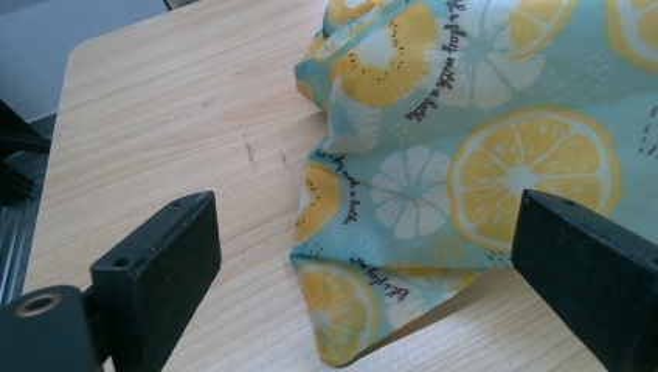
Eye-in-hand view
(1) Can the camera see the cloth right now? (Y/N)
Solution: Y
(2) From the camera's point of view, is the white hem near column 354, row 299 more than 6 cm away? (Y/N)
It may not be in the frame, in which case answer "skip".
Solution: skip
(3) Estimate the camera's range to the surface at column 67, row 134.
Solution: around 27.7 cm
